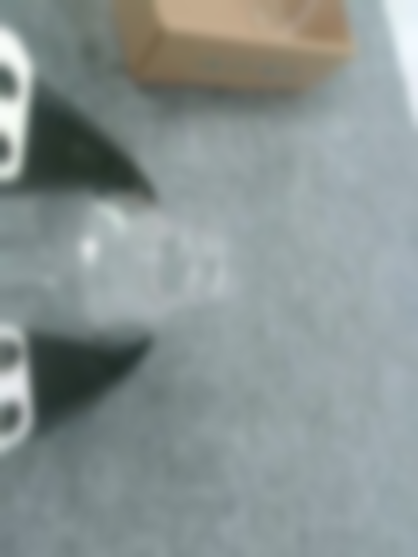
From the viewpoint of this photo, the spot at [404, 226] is 363 mm away.
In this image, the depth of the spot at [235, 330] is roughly 258 mm.
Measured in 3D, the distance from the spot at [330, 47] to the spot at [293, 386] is 228 mm.
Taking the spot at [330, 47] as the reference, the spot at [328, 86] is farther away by 76 mm.
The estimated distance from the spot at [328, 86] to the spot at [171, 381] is 277 mm.
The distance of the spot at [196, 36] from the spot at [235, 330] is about 171 mm.
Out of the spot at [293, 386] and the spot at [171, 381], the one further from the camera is the spot at [293, 386].
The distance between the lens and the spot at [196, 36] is 209 mm.
